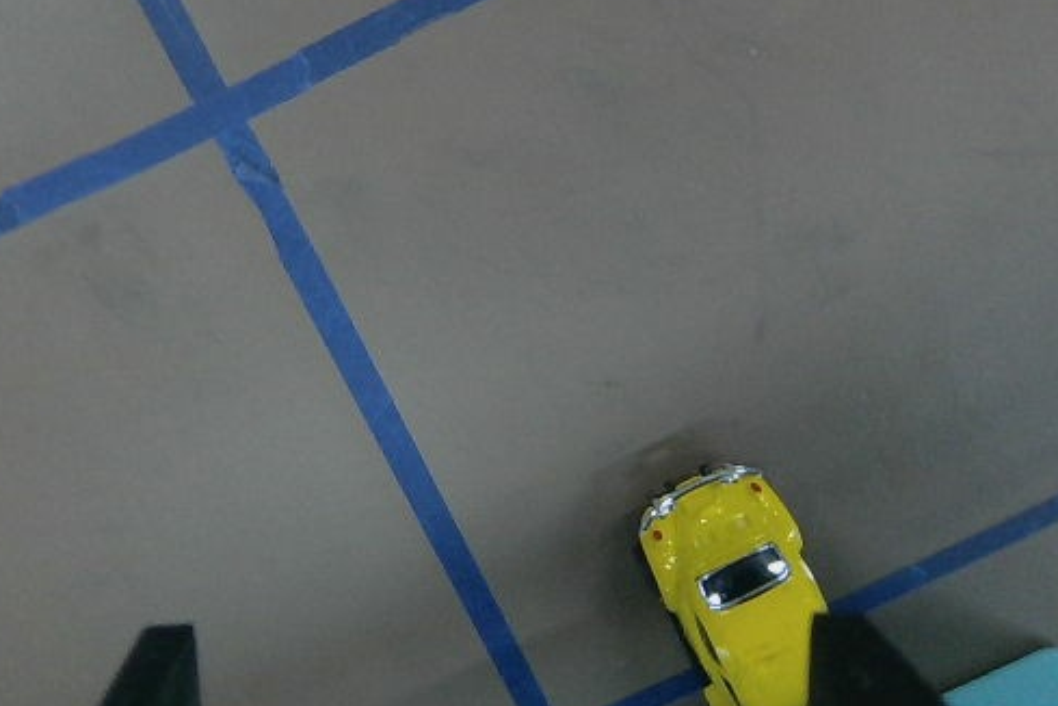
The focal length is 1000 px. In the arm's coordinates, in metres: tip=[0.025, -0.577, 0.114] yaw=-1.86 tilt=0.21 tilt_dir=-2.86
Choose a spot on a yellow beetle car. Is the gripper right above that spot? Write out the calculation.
Yellow beetle car: at (717, 535)
Going straight down, the gripper lands at: (418, 377)
Error right in the picture ≈ 0.076 m
Error up in the picture ≈ -0.039 m
Picture right, in the arm's axes = (cos(yaw), sin(yaw)) = (cos(-1.86), sin(-1.86)) = (-0.285, -0.958)
Picture up, in the arm's axes = (-sin(yaw), cos(yaw)) = (0.958, -0.285)
Move = error right × picture right + error up × picture up = 0.076 × (-0.285, -0.958) + (-0.039) × (0.958, -0.285) = (-0.059, -0.062) m
New position = tip + move = (0.025, -0.577) + (-0.059, -0.062) = (-0.034, -0.639) m
Length of the move = √((-0.059)² + (-0.062)²) = 0.086 m
Lined up (within 0.02 m)? 0.086 ≥ 0.02, so no
